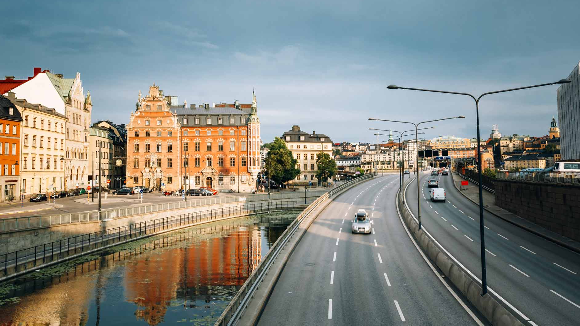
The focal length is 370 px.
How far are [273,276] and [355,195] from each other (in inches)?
1866

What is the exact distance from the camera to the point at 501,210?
46.6m

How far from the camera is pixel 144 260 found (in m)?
32.9

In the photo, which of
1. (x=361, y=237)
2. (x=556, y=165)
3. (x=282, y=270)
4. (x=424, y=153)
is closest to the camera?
(x=282, y=270)

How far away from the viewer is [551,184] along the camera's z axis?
33166 mm

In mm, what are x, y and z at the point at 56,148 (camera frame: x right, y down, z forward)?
(-43346, -2752, 67690)

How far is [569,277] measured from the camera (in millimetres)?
20459

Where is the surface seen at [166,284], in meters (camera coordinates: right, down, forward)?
(-8.86, 8.67, 26.09)

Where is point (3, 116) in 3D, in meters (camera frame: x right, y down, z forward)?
(-41.78, -6.73, 53.18)

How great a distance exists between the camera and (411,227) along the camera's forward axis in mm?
34953

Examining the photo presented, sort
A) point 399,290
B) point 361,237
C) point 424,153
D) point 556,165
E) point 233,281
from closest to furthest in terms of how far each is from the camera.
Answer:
point 399,290, point 233,281, point 361,237, point 556,165, point 424,153

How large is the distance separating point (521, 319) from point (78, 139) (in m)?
82.0

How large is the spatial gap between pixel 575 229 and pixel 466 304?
1913 cm

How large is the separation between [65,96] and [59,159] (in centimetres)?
1273

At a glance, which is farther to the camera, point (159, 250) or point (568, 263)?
point (159, 250)

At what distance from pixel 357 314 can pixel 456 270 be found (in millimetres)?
7130

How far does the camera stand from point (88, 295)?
2373cm

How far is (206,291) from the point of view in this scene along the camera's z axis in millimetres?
24464

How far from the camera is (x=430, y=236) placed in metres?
31.8

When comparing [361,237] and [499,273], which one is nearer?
[499,273]

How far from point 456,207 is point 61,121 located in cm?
7005

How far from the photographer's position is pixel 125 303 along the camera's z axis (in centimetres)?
2230
